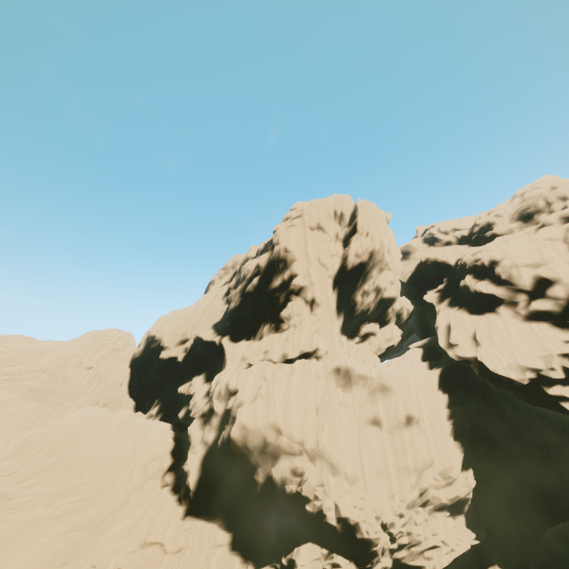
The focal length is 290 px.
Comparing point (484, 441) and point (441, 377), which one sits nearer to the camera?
point (484, 441)

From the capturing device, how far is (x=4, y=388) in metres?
33.9

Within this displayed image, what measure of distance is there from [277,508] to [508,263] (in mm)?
30984

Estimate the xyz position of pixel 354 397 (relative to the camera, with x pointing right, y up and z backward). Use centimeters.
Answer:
(592, -955, -2408)

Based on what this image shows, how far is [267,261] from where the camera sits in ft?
106

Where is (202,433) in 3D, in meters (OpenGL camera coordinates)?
(-7.39, -13.47, -25.87)

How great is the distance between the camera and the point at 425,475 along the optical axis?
21.1 metres

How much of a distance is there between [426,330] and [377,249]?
52.4 ft

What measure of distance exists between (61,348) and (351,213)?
46.2 m

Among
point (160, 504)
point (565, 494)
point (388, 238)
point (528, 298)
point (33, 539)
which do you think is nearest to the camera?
point (565, 494)

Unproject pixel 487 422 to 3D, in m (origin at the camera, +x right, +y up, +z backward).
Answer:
(16.07, -10.98, -22.64)

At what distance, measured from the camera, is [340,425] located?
22.4m

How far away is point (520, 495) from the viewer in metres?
18.5

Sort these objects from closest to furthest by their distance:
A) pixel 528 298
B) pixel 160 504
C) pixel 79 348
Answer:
pixel 160 504 < pixel 528 298 < pixel 79 348

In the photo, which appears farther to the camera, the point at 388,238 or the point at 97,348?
the point at 97,348

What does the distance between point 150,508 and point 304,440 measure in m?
15.3

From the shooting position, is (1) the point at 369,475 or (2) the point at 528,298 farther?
(2) the point at 528,298

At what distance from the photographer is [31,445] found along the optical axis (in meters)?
26.4

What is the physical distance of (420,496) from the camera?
816 inches

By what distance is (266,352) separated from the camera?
2864cm

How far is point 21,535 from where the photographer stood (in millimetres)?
19108

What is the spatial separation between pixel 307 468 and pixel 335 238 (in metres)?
24.6

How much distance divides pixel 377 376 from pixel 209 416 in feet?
51.0
